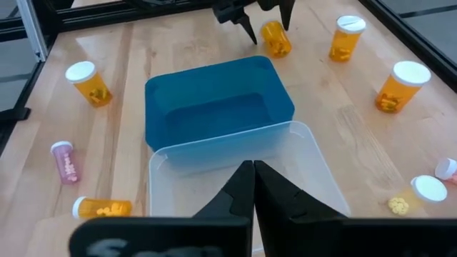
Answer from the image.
Input: After rotating the photo 90 degrees counterclockwise, is the bottle at <83, 76> lower or higher than the white cap at <411, 74>?
Output: lower
Input: If the two objects switched spots, which would shift right in the camera's view, the white cap at <411, 74> or the bottle at <83, 76>?
Output: the bottle
